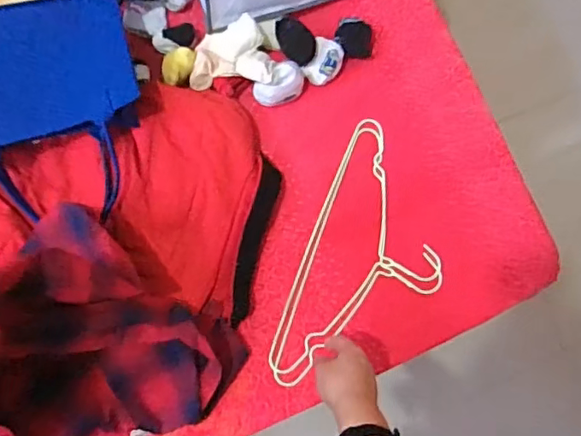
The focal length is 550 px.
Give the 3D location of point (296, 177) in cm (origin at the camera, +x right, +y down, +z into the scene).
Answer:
(1.1, -6.7, 91.4)

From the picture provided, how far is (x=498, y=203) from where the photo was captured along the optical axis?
35.90 inches

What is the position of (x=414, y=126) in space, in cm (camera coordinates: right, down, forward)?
(21.3, -15.6, 94.2)

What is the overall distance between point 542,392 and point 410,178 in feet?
3.45

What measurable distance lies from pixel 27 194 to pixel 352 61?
1.897 feet

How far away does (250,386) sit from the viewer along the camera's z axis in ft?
2.82

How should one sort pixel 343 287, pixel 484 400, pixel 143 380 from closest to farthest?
pixel 143 380 < pixel 343 287 < pixel 484 400

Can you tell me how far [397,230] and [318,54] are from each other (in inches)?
12.69

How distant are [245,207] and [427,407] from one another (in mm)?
779

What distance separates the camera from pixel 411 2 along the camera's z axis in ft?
3.17

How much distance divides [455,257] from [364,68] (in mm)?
357

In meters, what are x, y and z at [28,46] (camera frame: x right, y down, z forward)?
(-0.387, -0.253, 0.813)

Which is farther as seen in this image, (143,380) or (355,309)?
(355,309)

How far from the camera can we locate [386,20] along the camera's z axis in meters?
0.97

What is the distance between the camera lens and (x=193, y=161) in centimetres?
86.0

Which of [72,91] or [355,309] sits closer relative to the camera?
[72,91]

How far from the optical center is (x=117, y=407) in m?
0.77

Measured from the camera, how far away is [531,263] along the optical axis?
3.006ft

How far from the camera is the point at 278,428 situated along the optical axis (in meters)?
1.31

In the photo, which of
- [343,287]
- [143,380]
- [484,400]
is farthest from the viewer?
[484,400]

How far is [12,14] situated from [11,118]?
0.523 feet

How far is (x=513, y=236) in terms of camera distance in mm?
909
